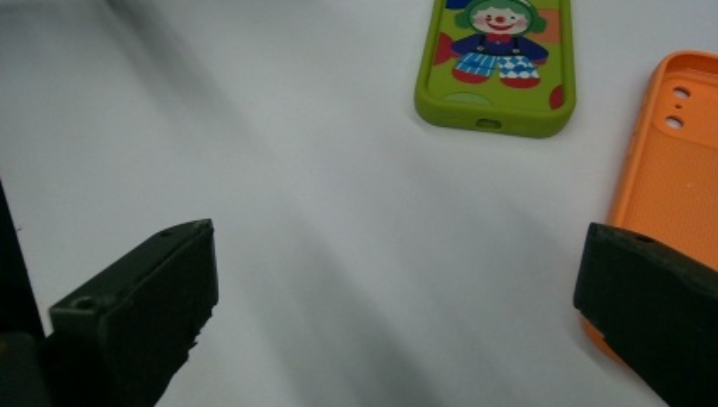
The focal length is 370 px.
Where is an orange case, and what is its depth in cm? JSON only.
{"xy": [664, 207], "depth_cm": 15.0}
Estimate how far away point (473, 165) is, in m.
0.171
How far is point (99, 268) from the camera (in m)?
0.167
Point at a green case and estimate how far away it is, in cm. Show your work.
Location: (497, 80)
Edge pixels: (420, 68), (573, 68)
Span in pixels = 573 − 420 = 153 px
Real span ≈ 7.4 cm
Distance = focal length × real span ÷ span in pixels = 370 × 7.4 ÷ 153 = 17.9 cm
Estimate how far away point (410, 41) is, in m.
0.218
